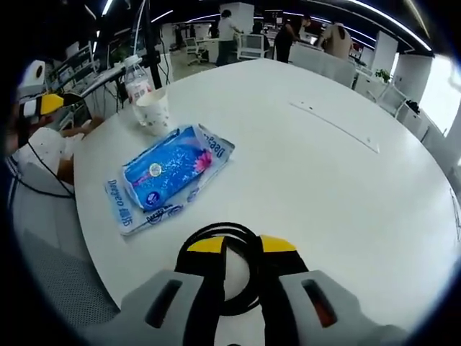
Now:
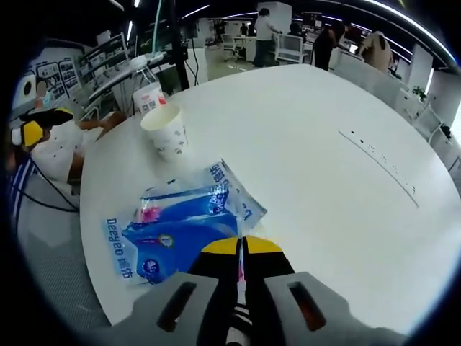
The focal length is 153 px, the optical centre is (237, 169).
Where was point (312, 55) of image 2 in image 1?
[273, 51]
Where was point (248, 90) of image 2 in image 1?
[214, 82]
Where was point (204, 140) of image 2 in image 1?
[183, 118]
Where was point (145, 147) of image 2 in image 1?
[134, 130]
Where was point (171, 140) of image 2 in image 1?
[161, 113]
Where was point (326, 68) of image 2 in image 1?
[286, 61]
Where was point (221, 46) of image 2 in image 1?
[184, 50]
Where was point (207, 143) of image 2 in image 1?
[186, 119]
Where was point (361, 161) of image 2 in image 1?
[310, 120]
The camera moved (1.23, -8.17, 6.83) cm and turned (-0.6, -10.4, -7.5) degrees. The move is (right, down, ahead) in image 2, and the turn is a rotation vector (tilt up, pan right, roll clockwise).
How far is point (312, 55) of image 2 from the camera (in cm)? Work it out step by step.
Match in image 1: (273, 51)
Lens distortion: too large to triangulate
Depth by eye ≈ 235.3 cm
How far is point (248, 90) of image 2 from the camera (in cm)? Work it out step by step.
Match in image 1: (214, 82)
Lens distortion: too large to triangulate
Depth by eye ≈ 41.5 cm
